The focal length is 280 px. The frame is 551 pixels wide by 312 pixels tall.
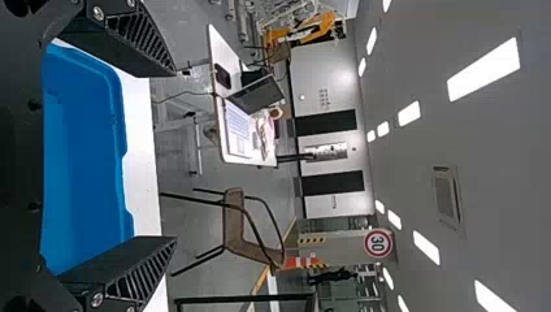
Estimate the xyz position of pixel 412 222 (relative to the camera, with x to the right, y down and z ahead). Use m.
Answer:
(2.742, 1.413, 5.809)

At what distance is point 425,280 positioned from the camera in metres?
5.313

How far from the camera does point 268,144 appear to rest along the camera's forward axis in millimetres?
1976

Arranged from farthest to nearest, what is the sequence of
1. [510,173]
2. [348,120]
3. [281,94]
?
[348,120], [510,173], [281,94]

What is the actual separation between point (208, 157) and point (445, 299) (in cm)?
436.5

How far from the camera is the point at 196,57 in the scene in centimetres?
271.9

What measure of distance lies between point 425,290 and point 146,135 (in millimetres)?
6286

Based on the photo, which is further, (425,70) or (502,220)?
(425,70)

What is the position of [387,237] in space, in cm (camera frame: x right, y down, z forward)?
(175.5, 134.4, 457.3)

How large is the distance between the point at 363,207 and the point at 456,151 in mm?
5347

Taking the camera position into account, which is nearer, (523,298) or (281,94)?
(281,94)

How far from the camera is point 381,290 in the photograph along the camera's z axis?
9122 mm

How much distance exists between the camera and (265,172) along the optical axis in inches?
210.81

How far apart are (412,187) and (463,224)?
202.1 centimetres

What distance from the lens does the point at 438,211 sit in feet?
13.598

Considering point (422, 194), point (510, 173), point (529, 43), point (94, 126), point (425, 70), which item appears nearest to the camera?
point (94, 126)

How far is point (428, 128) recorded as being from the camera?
4416 millimetres

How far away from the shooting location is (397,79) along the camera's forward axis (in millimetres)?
5741

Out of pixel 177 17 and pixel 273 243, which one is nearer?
pixel 177 17

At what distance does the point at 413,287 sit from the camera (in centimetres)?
618.3

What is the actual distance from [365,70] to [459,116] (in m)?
4.984

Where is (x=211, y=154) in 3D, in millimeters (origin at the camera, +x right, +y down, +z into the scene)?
(-686, -6, 2818)

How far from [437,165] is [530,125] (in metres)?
2.043
